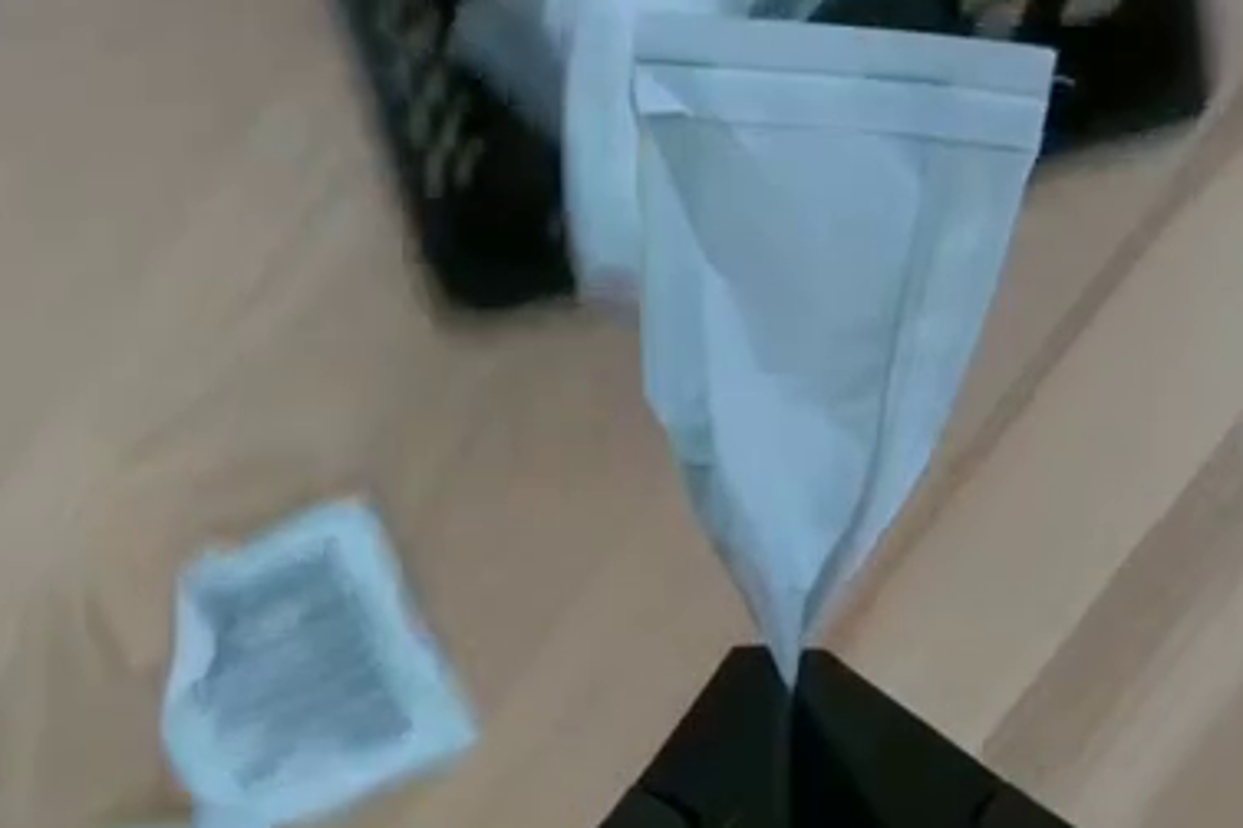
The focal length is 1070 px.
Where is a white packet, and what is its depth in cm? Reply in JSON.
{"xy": [318, 714], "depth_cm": 19.8}
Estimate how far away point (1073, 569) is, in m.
0.222
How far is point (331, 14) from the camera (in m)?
0.172
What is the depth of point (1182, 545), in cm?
22.5
